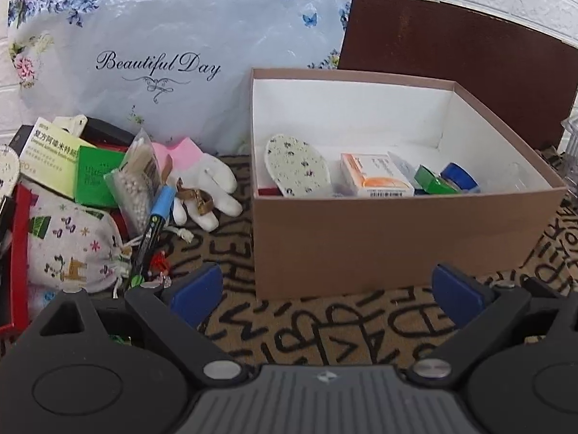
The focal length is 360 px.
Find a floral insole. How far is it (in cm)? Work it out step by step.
Location: (297, 167)
Opposite edges: (265, 165), (328, 165)
Span in the image = 328 - 265 = 63 px
Real span ≈ 7.7 cm
Depth = focal length · real span / span in the image = 360 · 7.7 / 63 = 44.0 cm
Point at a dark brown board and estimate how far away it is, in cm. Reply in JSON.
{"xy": [461, 56], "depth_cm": 48.0}
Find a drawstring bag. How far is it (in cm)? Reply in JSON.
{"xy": [73, 243], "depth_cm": 23.9}
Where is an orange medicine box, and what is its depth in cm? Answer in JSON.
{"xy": [375, 175], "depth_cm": 40.4}
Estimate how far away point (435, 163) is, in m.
0.52
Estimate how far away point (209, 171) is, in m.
0.41
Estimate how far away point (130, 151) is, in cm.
32.3
